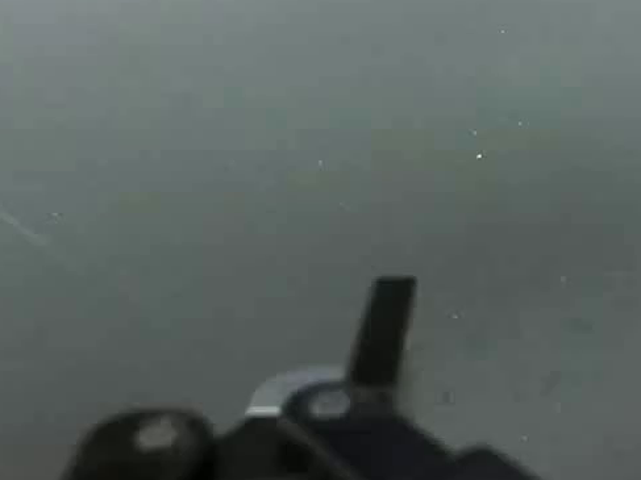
Question: The spot at <332, 467> from the spot at <65, 48>, distance in inches?
Answer: roughly 19 inches

Question: The spot at <146, 180> from the spot at <602, 367>, distance in inches?
Answer: roughly 11 inches

Question: The spot at <48, 108> from the spot at <321, 5>, distance in inches?
Answer: roughly 6 inches

Question: What distance is the spot at <321, 5> from the camera at in inches?
Answer: roughly 20 inches

Question: Does the spot at <332, 467> appear deeper in the image than the spot at <602, 367>?
Answer: no

